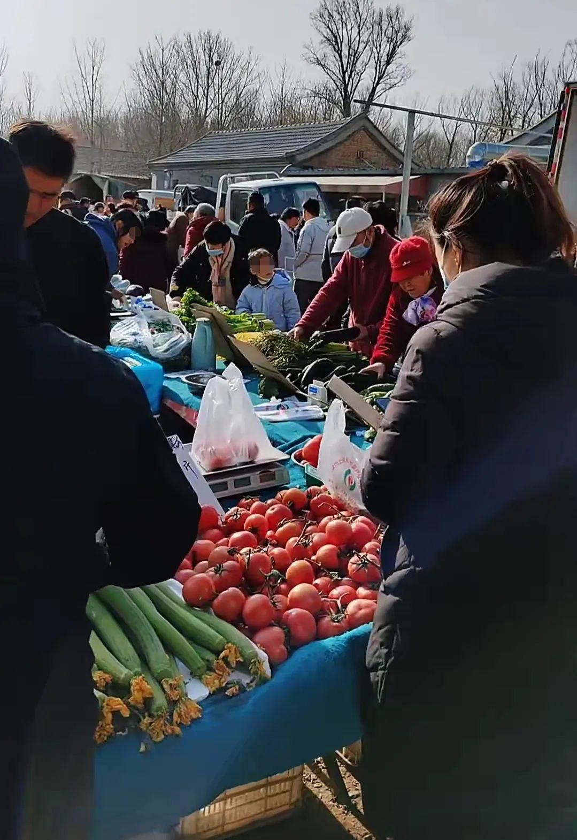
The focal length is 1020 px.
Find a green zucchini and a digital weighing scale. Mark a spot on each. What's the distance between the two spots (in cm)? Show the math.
Green zucchini: at (216, 627), depth ≈ 289.0 cm
Digital weighing scale: at (248, 476), depth ≈ 373.3 cm
Gap in the image plane ≈ 38.1 cm
Depth gap = 373.3 - 289.0 = 84.3 cm
Total distance = sqrt(gap in the image plane^2 + depth gap^2) = sqrt(38.1^2 + 84.3^2) = 92.5 cm
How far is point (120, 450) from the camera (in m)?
2.296
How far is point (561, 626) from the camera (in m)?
2.753
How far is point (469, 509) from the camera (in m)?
2.670
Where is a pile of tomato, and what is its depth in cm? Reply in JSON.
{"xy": [285, 568], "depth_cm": 315.7}
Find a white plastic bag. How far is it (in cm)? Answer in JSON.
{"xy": [341, 459], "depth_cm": 351.6}
